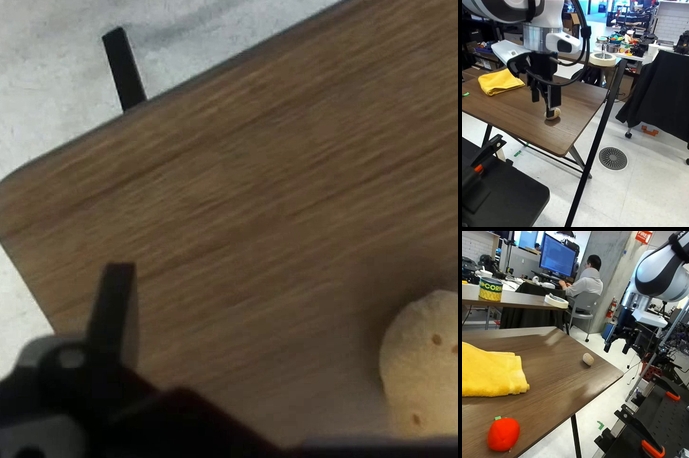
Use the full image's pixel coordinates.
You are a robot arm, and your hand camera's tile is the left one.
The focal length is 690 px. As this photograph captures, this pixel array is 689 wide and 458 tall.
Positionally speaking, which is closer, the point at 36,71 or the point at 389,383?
the point at 389,383

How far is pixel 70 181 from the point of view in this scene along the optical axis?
0.837 feet

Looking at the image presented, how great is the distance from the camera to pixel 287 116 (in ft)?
0.819

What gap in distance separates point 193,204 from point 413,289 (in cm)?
9.1

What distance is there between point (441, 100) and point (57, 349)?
0.180 meters

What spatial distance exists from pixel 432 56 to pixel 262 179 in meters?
0.074

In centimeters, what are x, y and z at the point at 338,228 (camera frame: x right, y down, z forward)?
(4.1, 0.0, 26.2)

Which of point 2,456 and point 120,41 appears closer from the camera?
point 2,456

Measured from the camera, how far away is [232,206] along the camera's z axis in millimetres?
259

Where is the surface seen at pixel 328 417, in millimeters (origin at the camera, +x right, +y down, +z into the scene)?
(40, 76, 283)

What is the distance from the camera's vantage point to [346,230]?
0.262m

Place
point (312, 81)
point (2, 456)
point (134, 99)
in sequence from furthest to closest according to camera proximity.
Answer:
1. point (134, 99)
2. point (312, 81)
3. point (2, 456)

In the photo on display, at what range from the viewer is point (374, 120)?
0.250 metres

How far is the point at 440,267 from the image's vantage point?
26.6 centimetres

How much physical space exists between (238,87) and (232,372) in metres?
0.112

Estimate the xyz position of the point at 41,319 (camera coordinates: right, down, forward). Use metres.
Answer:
(-0.285, 0.136, 1.048)

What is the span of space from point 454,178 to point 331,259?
0.054 meters

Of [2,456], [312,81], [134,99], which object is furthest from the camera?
[134,99]

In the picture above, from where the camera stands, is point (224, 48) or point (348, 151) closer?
point (348, 151)

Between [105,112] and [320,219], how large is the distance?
758 mm

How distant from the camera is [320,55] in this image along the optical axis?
0.244 metres

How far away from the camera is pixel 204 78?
250 mm

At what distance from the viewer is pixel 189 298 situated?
0.270 meters
